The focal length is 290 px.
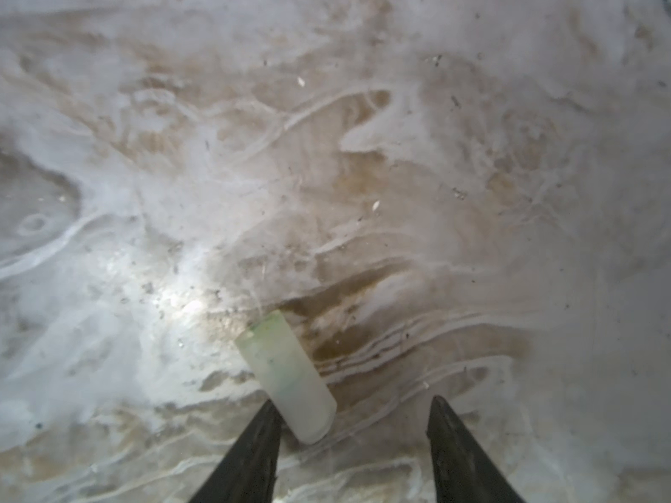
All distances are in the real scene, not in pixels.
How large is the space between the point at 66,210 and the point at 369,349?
98 mm

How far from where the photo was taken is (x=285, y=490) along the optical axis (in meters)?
0.104

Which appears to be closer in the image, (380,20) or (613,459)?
(380,20)

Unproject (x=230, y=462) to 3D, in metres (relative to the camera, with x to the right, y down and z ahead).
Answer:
(-0.024, 0.046, 0.070)

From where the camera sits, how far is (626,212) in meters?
0.093

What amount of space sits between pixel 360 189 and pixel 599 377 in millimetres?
113

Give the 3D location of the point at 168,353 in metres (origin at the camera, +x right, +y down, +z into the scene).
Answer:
(-0.053, 0.030, 0.095)

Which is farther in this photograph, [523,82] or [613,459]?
[613,459]

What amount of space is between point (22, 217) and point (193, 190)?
0.047 m

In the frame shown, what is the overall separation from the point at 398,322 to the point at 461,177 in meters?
0.049

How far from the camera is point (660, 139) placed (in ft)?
0.295

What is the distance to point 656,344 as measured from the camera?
0.101 m

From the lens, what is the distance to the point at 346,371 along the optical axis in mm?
98

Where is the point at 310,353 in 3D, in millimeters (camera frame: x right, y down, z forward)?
(-8, 32, 97)

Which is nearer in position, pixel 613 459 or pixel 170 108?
pixel 170 108

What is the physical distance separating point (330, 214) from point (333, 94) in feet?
0.108

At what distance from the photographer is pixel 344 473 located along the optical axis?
103 millimetres

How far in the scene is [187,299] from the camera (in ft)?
0.304

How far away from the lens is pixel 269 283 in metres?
0.093

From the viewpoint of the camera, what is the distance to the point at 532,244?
3.69 inches

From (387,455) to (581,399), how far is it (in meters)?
0.077
